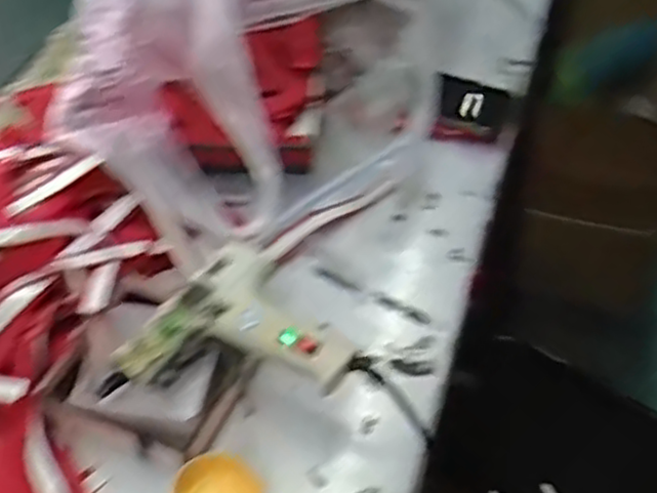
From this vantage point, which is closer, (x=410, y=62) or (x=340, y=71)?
(x=410, y=62)

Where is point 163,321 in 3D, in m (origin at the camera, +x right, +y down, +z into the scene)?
(-0.102, 0.047, 0.467)

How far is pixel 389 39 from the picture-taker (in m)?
0.637

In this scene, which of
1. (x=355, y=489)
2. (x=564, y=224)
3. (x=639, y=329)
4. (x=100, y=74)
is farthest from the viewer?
(x=639, y=329)

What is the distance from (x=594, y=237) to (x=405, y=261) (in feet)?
1.745

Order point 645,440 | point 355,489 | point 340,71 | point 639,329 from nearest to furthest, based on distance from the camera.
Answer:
point 355,489
point 340,71
point 645,440
point 639,329

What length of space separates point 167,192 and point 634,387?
94.6 cm

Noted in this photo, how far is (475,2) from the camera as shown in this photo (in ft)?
2.291

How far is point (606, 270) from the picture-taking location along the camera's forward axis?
3.461ft

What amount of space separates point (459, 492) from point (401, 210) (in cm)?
55.1

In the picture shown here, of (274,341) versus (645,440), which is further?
(645,440)

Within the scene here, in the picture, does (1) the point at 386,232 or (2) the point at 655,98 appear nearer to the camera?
(1) the point at 386,232

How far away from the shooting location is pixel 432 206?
59.5cm

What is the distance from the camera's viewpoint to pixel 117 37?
0.518m

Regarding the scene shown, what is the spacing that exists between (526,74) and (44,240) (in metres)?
0.446

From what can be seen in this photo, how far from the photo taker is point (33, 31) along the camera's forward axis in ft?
2.611

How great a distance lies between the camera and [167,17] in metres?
0.522

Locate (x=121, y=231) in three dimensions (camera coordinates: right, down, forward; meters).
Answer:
(-0.145, -0.010, 0.536)

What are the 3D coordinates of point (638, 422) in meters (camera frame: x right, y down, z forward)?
(0.355, 0.202, 0.838)

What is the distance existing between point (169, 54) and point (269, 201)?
4.72 inches

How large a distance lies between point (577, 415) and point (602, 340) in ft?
1.005

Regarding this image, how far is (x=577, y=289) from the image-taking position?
3.580ft

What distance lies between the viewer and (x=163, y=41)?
0.511 meters
